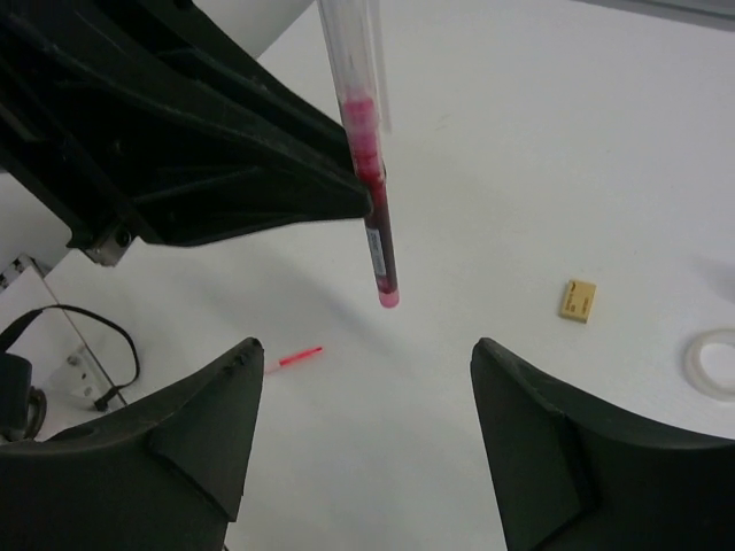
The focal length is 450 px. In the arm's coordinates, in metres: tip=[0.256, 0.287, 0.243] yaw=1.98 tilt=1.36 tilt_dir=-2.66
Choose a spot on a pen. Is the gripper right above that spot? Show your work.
Pen: pixel (348, 23)
Going straight down, the gripper lands at: (472, 453)
Gap right in the picture: about 0.023 m (as if seen from straight overhead; perspective puts the point's pixel left of the landing spot)
Gap up in the picture: about 0.048 m
Picture right, in the arm's axes = (cos(yaw), sin(yaw)) = (cos(1.98), sin(1.98)) = (-0.398, 0.917)
Picture up, in the arm's axes = (-sin(yaw), cos(yaw)) = (-0.917, -0.398)
Move = gap right * picture right + gap up * picture up = 0.023 * (-0.398, 0.917) + 0.048 * (-0.917, -0.398) = (-0.053, 0.002) m
New position = tip + move = (0.256, 0.287) + (-0.053, 0.002) = (0.203, 0.289) m
Length of the move = sqrt((-0.053)^2 + 0.002^2) = 0.053 m
Lined up (within 0.02 m)? 0.053 >= 0.02, so no
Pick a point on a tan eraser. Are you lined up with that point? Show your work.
Tan eraser: pixel (578, 301)
Going straight down, the gripper lands at: (472, 453)
Gap right in the picture: about 0.102 m
Gap up in the picture: about 0.112 m
Picture right, in the arm's axes = (cos(yaw), sin(yaw)) = (cos(1.98), sin(1.98)) = (-0.398, 0.917)
Picture up, in the arm's axes = (-sin(yaw), cos(yaw)) = (-0.917, -0.398)
Move = gap right * picture right + gap up * picture up = 0.102 * (-0.398, 0.917) + 0.112 * (-0.917, -0.398) = (-0.143, 0.049) m
New position = tip + move = (0.256, 0.287) + (-0.143, 0.049) = (0.113, 0.336) m
Length of the move = sqrt((-0.143)^2 + 0.049^2) = 0.151 m
Lined up (within 0.02 m)? 0.151 >= 0.02, so no
